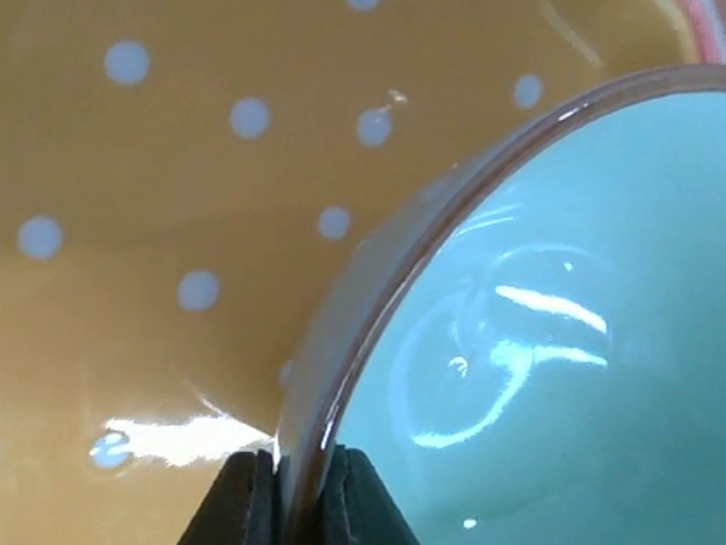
- depth at the spot at (118, 503): 14.0 centimeters
- estimated depth of the spot at (159, 215): 13.0 centimeters
- lens-to-spot at (43, 348) distance: 12.6 centimeters
- range to the spot at (113, 294): 13.0 centimeters
- the spot at (688, 176)/the spot at (591, 301) closer to camera: the spot at (688, 176)
- Euclidean distance the spot at (688, 176) to the spot at (591, 301): 3.4 centimeters
- estimated depth of the spot at (702, 454): 15.2 centimeters
- distance between the spot at (113, 294) and the spot at (43, 348): 1.7 centimeters
